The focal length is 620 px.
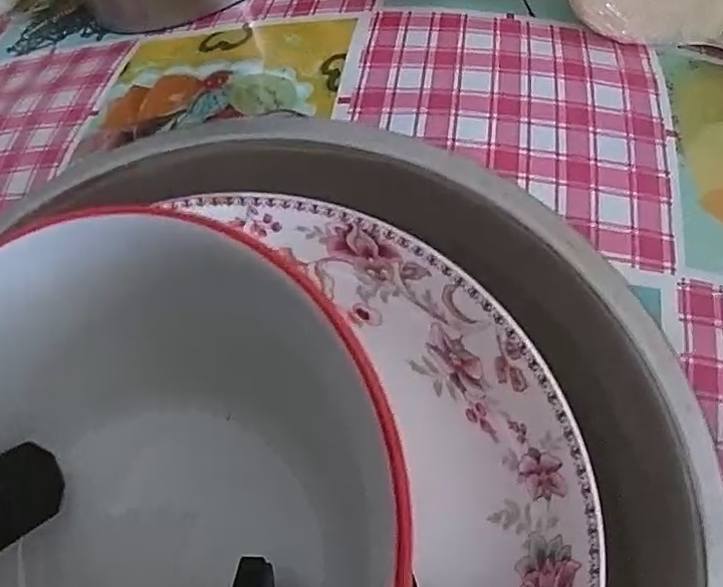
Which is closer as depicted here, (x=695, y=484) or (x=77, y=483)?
(x=695, y=484)

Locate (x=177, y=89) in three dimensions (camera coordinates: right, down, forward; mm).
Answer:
(-81, -96, 263)

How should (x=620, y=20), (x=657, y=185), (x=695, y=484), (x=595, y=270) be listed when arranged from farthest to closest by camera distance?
(x=620, y=20), (x=657, y=185), (x=595, y=270), (x=695, y=484)

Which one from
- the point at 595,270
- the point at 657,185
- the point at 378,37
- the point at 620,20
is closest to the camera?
the point at 595,270

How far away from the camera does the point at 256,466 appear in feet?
0.432

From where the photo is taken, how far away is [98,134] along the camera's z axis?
10.08 inches

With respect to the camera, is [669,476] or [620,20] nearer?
[669,476]

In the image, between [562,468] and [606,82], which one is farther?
[606,82]

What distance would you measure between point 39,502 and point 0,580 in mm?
24

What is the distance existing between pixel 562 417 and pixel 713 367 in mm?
92

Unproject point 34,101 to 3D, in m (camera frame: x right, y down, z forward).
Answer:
(-0.165, -0.108, 0.280)

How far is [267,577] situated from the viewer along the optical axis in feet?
0.356

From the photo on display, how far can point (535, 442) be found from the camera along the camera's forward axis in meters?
0.121

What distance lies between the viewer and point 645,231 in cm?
19.9

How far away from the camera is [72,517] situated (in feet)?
0.431

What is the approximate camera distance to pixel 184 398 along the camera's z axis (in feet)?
0.445

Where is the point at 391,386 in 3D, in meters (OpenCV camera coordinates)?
(0.007, 0.023, 0.149)

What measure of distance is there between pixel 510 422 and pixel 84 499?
102 millimetres

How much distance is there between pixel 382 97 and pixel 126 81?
128 mm

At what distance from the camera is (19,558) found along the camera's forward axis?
0.407ft

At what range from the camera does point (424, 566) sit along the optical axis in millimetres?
135
